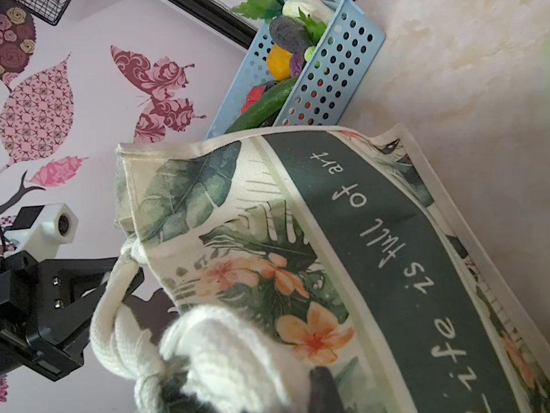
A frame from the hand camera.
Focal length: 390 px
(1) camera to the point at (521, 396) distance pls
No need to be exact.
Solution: 0.19 meters
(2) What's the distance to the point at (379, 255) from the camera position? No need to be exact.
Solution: 0.21 meters
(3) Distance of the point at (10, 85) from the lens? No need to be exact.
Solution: 0.58 meters
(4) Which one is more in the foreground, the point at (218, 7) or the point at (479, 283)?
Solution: the point at (479, 283)
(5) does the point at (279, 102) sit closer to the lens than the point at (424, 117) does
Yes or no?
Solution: no
